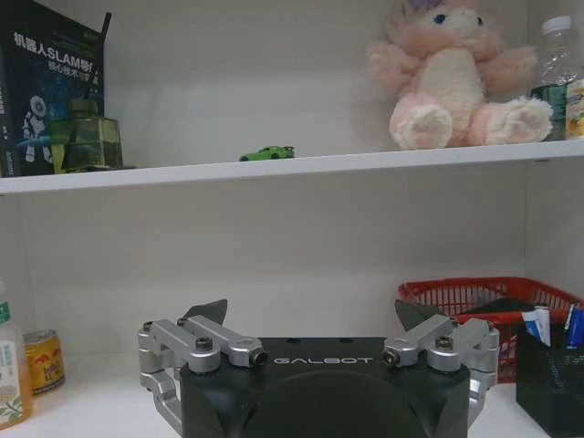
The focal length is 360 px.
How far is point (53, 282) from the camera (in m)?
0.705
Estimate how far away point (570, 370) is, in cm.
41.0
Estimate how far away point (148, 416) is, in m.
0.514
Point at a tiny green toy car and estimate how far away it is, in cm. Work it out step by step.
Pixel: (275, 152)
Edge pixels: (243, 155), (294, 151)
Size in the image = sqrt((294 - 243)**2 + (155 - 151)**2) = 51 px
Physical size ~ 7.6 cm
Depth = focal length * physical size / size in the image = 360 * 7.6 / 51 = 53.6 cm
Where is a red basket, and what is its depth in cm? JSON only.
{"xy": [457, 296], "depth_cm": 67.1}
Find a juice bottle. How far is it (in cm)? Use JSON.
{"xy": [15, 378], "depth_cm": 50.3}
